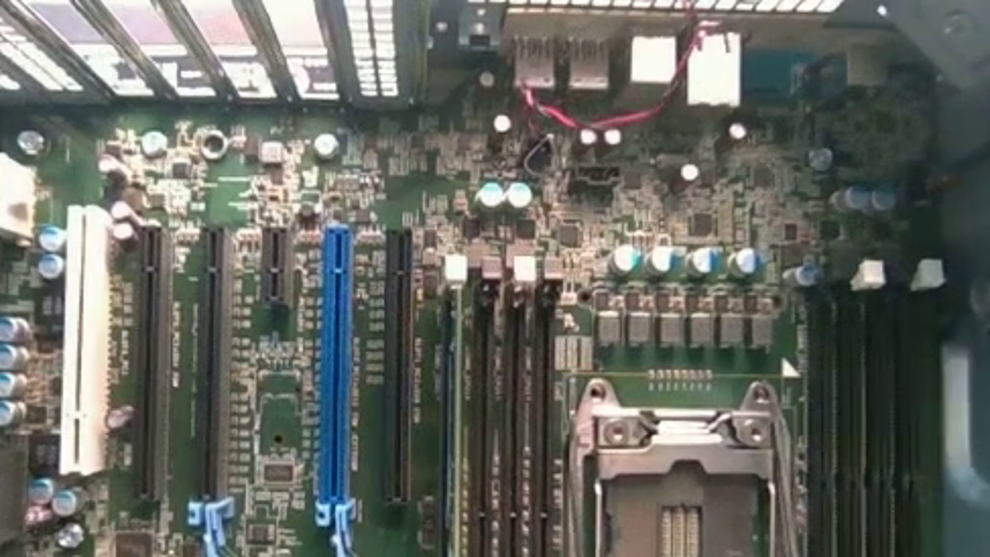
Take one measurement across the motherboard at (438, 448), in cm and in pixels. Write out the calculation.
True size ~ 26.1 cm
Edges: (29, 453), (808, 444)
Size in pixels = sqrt((808 - 29)**2 + (453 - 444)**2) = 779 px
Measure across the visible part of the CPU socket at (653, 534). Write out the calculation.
True size ~ 7.1 cm
Edges: (566, 534), (777, 534)
Size in pixels = 777 - 566 = 211 px
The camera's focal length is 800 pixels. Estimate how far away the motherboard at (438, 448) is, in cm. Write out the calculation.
Distance = focal length * true size / size in pixels = 800 * 26.1 / 779 = 26.8 cm
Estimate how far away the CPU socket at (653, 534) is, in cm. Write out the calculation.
Distance = focal length * true size / size in pixels = 800 * 7.1 / 211 = 26.9 cm
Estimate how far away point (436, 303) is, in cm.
27.1
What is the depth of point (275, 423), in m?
0.269
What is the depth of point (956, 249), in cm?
26.8
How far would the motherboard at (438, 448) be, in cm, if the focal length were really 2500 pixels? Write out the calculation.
Distance = focal length * true size / size in pixels = 2500 * 26.1 / 779 = 83.8 cm
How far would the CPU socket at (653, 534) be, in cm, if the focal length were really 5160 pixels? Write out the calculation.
Distance = focal length * true size / size in pixels = 5160 * 7.1 / 211 = 173.6 cm
